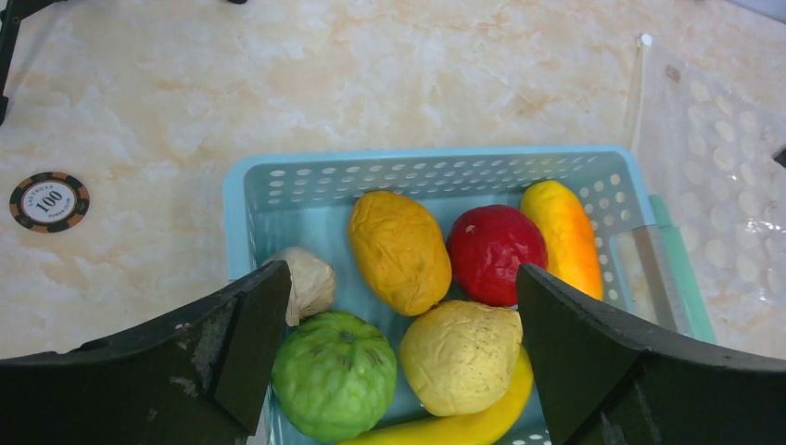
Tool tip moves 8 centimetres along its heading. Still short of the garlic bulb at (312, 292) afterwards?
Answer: no
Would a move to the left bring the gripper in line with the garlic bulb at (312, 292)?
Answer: yes
